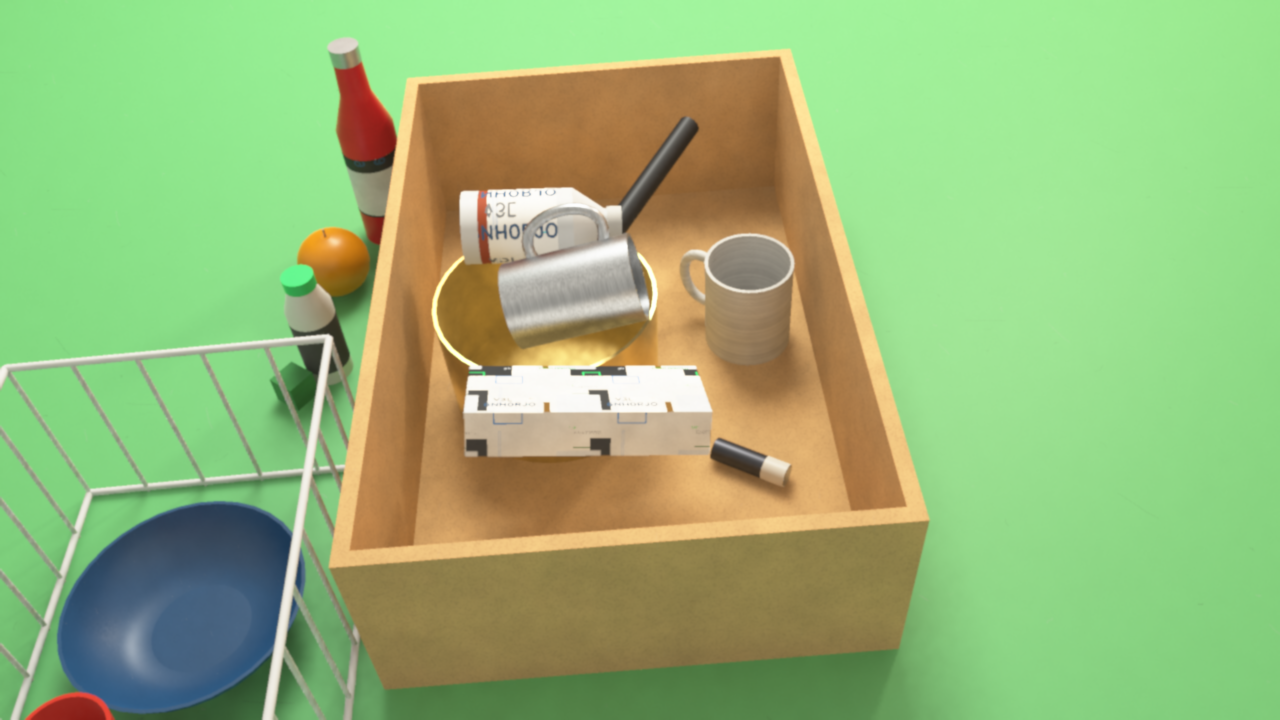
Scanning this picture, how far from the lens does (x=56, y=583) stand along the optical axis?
92.5 cm

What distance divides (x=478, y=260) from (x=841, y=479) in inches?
14.85

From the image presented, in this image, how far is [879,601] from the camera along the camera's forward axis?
80.0 cm

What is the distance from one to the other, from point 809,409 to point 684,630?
28.8cm

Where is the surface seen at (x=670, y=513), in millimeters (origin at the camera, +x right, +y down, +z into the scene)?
(26, 133, 948)

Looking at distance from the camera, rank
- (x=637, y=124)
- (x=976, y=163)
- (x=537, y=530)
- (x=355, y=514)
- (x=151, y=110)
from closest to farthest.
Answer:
(x=355, y=514) → (x=537, y=530) → (x=637, y=124) → (x=976, y=163) → (x=151, y=110)

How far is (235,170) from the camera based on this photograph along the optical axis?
4.386ft

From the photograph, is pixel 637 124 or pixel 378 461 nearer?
pixel 378 461

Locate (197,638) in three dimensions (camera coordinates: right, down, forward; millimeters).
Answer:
(-357, 224, 885)

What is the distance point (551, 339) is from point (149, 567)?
0.385 metres

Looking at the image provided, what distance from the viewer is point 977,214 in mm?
1209

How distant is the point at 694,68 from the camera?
1.142 m

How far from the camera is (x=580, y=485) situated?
0.974 metres

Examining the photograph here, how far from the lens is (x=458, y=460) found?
1.001 metres

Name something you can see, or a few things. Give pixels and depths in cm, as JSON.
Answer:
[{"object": "mug", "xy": [572, 284], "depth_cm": 90.7}, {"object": "bottle", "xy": [313, 320], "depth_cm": 101.8}]

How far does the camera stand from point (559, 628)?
80.1 centimetres

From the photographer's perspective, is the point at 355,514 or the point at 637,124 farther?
the point at 637,124

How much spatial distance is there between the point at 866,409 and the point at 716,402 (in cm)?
21.5
